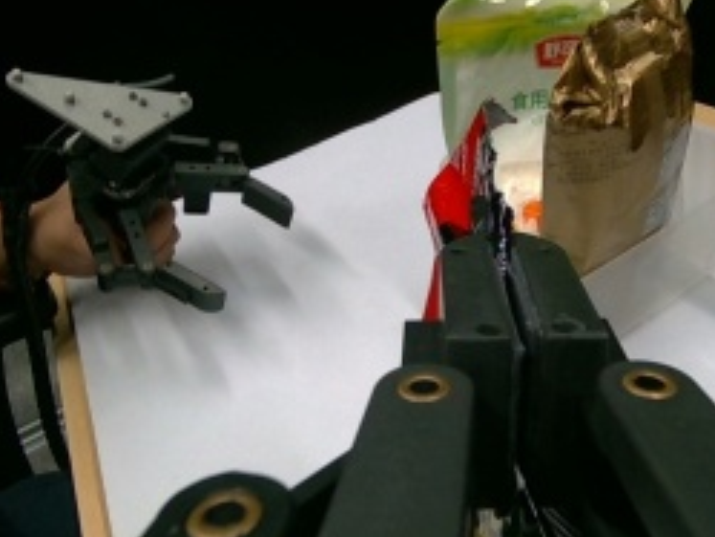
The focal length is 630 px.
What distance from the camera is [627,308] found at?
0.328 meters

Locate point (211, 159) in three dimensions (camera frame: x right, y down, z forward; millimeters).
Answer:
(-98, -75, 440)

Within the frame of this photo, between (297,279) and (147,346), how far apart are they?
11.0 centimetres

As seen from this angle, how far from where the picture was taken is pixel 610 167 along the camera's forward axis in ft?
0.828

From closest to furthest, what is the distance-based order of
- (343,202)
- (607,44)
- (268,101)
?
(607,44) → (343,202) → (268,101)

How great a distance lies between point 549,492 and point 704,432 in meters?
0.025

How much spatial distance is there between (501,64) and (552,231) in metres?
0.115

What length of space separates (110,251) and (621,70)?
30.6cm

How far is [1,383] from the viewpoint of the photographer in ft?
1.759

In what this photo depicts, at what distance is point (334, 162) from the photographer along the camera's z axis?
605 mm

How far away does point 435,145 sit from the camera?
0.583 metres

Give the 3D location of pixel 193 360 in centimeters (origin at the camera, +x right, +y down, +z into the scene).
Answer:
(-10.5, 6.0, 43.0)

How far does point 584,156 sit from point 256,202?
26.0 centimetres

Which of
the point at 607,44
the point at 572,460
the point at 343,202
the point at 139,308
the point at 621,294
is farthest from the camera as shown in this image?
the point at 343,202

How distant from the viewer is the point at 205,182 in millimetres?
433

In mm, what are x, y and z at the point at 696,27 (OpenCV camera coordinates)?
(898, -642, 1525)

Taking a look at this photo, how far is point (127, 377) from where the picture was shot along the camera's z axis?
17.08 inches

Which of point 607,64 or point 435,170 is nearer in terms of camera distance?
point 607,64

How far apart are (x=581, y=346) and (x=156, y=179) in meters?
0.389

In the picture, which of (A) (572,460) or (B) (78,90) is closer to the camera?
(A) (572,460)

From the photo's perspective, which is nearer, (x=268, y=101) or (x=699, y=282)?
(x=699, y=282)

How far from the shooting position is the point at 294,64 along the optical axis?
3.551 feet

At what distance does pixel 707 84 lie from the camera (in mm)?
1587
